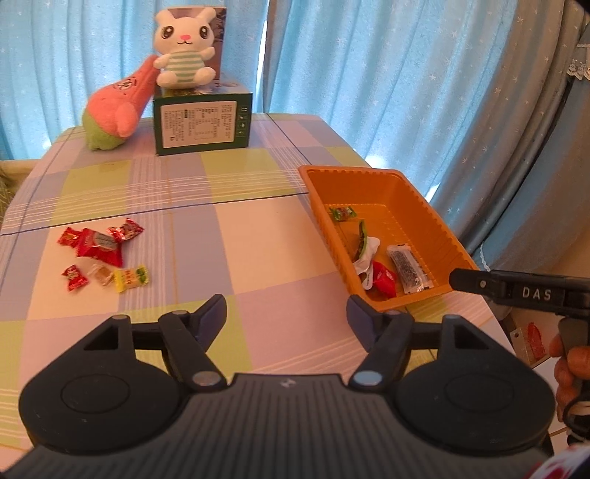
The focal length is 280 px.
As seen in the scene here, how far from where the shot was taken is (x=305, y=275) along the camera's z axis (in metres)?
0.369

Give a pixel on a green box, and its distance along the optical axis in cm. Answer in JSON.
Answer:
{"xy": [203, 123], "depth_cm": 51.2}

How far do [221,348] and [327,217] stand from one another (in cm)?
21.0

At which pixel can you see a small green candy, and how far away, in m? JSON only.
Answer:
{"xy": [342, 213], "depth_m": 0.454}

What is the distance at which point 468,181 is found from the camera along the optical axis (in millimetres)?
1089

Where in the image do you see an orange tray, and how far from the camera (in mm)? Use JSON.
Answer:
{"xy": [434, 217], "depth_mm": 412}

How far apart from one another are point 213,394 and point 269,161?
543 mm

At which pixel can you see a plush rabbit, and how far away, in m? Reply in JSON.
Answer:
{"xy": [184, 48], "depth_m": 0.419}

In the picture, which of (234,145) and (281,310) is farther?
(234,145)

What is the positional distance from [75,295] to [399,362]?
0.371m

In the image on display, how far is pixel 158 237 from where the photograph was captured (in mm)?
369

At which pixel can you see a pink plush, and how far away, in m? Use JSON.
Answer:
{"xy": [116, 107], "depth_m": 0.461}

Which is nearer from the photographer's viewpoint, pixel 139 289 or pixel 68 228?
pixel 139 289

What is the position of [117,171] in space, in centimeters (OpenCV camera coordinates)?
(-33.5, -12.3, 46.3)

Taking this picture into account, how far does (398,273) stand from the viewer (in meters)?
0.398

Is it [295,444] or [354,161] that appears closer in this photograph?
[295,444]

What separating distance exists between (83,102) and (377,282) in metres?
1.055

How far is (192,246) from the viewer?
0.371 meters

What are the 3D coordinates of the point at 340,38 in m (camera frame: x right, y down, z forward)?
(0.161, -0.589, 0.675)

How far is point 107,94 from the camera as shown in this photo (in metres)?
0.455

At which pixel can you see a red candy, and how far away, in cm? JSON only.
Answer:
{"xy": [383, 282], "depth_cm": 34.1}

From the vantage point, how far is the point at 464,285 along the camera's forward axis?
0.191 m

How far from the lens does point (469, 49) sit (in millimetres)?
645
